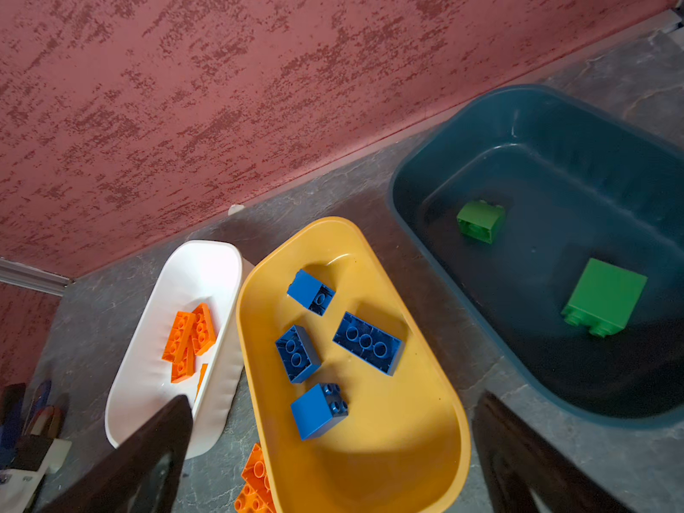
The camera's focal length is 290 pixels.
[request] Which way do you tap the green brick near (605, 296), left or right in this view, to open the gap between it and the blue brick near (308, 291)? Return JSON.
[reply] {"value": "right"}
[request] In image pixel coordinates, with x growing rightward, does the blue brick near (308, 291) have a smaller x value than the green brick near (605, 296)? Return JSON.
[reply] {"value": "yes"}
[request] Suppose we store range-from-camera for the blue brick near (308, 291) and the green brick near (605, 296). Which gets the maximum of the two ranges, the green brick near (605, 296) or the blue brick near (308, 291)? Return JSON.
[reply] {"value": "the blue brick"}
